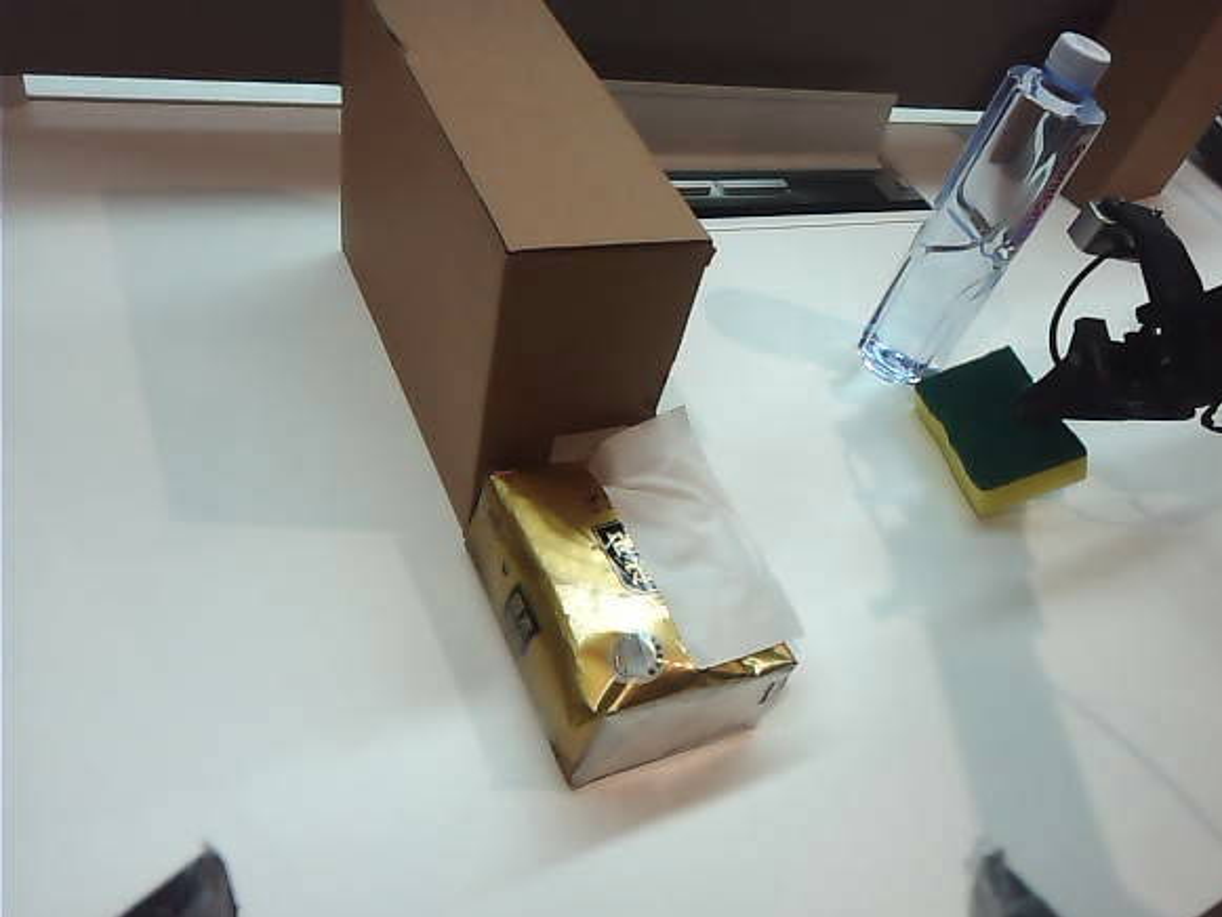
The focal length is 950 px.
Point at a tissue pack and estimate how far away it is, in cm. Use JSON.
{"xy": [623, 699], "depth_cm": 37.8}
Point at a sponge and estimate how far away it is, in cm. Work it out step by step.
Position in the image: (1006, 457)
Opposite edges: (963, 365), (1037, 492)
Size in pixels = √((1037 - 963)² + (492 - 365)²) = 147 px
Real size ≈ 10.2 cm
Depth = focal length × real size / size in pixels = 950 × 10.2 / 147 = 65.9 cm
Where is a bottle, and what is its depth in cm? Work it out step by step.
Position in the image: (1044, 116)
Opposite edges: (883, 379), (1090, 40)
Size in pixels = √((1090 - 883)² + (379 - 40)²) = 397 px
Real size ≈ 23.6 cm
Depth = focal length × real size / size in pixels = 950 × 23.6 / 397 = 56.5 cm
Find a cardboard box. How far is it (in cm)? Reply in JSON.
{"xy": [526, 253], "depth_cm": 35.6}
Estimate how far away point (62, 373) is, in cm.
47.0
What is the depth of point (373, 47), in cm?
45.1
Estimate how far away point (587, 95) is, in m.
0.440
